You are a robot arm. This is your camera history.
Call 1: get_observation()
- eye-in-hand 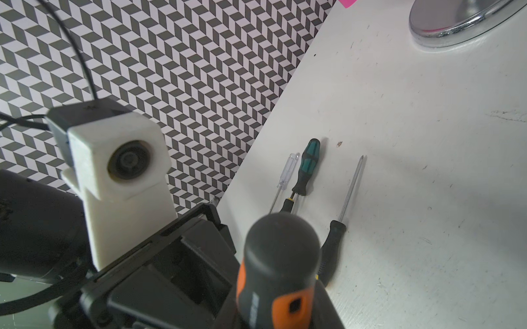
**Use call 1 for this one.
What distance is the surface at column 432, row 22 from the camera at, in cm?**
28.9

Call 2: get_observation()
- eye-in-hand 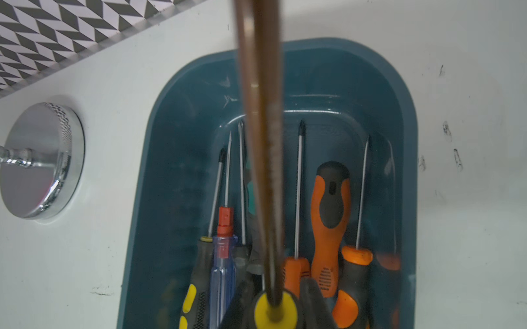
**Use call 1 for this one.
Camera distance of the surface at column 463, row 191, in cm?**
21.1

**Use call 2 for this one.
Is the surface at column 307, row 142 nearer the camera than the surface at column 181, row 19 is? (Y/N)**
Y

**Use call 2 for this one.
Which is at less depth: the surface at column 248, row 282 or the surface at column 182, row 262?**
surface at column 248, row 282

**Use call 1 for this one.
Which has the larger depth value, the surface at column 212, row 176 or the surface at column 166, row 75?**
surface at column 212, row 176

